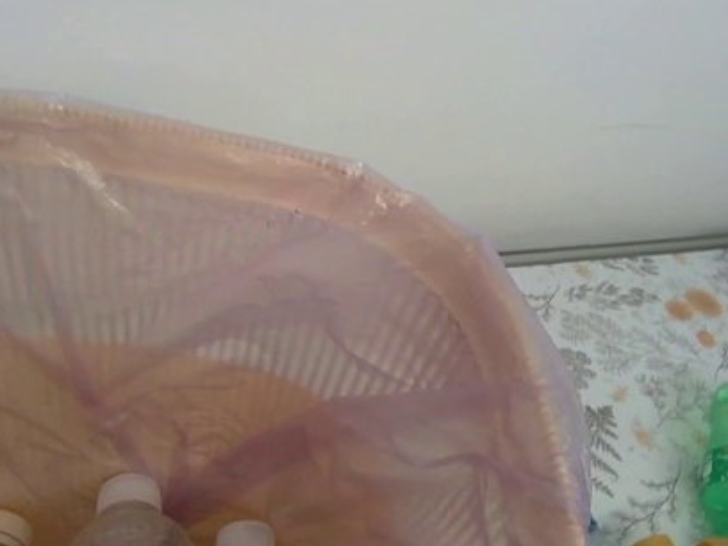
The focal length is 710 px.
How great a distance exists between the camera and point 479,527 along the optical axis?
0.182m

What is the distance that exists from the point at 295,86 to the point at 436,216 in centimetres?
34.0

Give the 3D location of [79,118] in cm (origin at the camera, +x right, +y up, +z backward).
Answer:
(-8.7, 4.7, -21.6)

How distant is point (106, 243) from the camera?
0.242 meters

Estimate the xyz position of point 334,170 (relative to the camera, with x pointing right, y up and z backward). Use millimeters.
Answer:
(-9, 32, -223)

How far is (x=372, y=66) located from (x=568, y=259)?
31.2cm

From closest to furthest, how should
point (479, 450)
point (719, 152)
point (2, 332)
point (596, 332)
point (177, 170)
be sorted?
point (479, 450), point (177, 170), point (2, 332), point (596, 332), point (719, 152)

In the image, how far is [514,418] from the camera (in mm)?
180

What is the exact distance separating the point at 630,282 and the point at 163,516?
0.553 metres

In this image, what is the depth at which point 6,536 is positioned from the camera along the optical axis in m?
0.328

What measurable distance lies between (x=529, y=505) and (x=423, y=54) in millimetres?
441

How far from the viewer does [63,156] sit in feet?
0.727

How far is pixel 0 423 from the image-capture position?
29.9 cm

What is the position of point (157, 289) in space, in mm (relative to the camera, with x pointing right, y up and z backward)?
(-75, -6, -255)

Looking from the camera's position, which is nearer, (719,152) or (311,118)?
(311,118)

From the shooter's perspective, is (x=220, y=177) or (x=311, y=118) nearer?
(x=220, y=177)

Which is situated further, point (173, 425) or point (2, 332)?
point (173, 425)

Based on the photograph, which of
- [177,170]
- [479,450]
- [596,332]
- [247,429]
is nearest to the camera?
[479,450]

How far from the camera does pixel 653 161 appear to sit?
2.436ft

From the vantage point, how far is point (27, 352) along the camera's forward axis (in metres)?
0.272

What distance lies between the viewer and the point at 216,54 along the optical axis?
0.489 m

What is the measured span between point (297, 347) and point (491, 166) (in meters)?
0.446
